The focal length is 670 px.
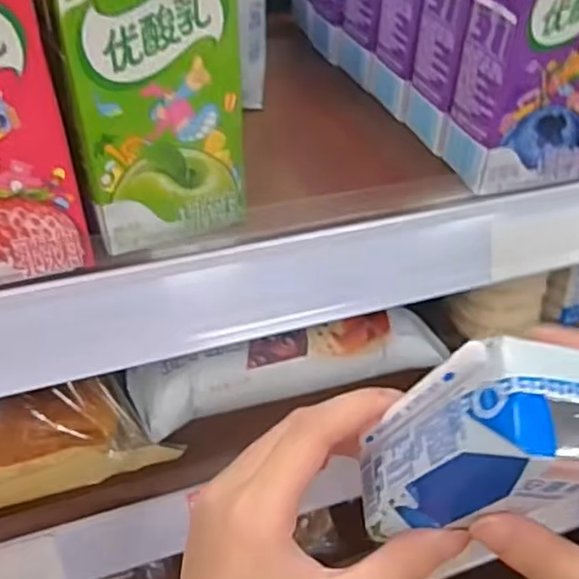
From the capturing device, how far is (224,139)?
0.938 feet

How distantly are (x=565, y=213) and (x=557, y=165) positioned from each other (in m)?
0.026

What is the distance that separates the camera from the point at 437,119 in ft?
1.189

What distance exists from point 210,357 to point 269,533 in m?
0.189

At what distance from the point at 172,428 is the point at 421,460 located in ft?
0.713

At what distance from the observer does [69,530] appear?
38.1 cm

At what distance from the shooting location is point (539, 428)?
0.194m

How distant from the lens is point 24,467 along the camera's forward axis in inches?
14.68

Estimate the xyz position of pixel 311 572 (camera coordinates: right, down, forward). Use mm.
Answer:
(8, 105, 232)

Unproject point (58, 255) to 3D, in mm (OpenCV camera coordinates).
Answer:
(-91, -11, 276)

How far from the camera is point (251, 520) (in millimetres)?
227

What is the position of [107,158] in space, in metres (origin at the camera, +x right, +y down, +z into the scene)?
(-0.069, -0.047, 0.269)

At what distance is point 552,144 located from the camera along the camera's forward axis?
0.335m

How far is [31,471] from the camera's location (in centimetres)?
37.5

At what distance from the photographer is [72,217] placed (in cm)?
27.0
